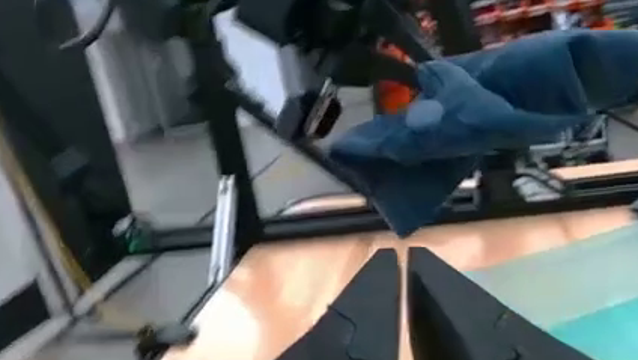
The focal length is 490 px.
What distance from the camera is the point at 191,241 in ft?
2.439

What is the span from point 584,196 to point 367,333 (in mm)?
639

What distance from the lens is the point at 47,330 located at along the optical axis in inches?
92.84

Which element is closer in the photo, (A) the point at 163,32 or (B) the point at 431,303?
(B) the point at 431,303

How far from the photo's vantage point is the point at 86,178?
2.347 feet

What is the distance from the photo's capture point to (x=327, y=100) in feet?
1.152

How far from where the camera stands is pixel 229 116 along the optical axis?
2.184 ft

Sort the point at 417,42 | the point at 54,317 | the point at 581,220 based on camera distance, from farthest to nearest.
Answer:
the point at 54,317, the point at 581,220, the point at 417,42

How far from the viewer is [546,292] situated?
0.452 metres

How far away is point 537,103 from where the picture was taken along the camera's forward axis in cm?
21.8

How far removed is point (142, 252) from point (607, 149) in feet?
6.581

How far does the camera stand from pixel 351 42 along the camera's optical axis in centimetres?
32.0

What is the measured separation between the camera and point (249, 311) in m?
0.539

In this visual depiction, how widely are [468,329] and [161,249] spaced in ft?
2.444

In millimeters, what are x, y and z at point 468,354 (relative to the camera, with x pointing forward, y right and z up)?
(62, 19, -23)

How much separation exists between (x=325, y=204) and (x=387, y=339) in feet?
2.353

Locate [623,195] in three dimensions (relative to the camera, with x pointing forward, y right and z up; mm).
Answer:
(597, 390, -19)

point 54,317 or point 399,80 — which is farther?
point 54,317

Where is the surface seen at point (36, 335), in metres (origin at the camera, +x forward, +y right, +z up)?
(2.342, -1.315, -0.725)

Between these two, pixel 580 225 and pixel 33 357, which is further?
pixel 33 357

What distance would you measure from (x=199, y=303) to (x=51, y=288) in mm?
2253

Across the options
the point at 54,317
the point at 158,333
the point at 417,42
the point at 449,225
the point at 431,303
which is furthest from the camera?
the point at 54,317

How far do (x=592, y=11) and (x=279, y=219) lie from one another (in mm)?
1794
